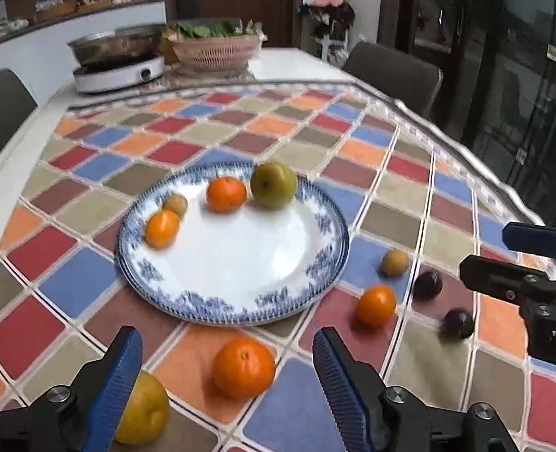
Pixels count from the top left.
Find the depth of the green pear at (272, 184). (in centimeters) Reply in plain English.
Answer:
Approximately 31.4 centimeters.
Between point (209, 134) and the small brown fruit at (174, 205), what's closest to the camera? Reply in plain English.
Answer:
The small brown fruit at (174, 205) is in front.
Estimate the true distance between the blue-rimmed white plate at (231, 272) and the yellow pear at (143, 413). (in centimeters) Reply in plain English.
Answer:
Roughly 14.4 centimeters in a straight line.
Range to the blue-rimmed white plate at (231, 272)? (in centimeters) Reply in plain English.
Answer:
I'd estimate 26.7 centimeters.
The induction cooker at (118, 72) or the yellow pear at (143, 413), farther from camera? Reply in plain English.
Answer:
It would be the induction cooker.
Between point (16, 213) and point (113, 40), what's closest to the camera? Reply in plain English.
Answer:
That's point (16, 213).
Tell me the distance from the camera to point (353, 137). (in centimeters) Reply in plain English.
Answer:
About 50.7 centimeters from the camera.
Determine the distance from the induction cooker at (118, 72) to the green pear at (272, 184). (in centimeters) Reply in plain English.
Answer:
Best guess: 56.4 centimeters.
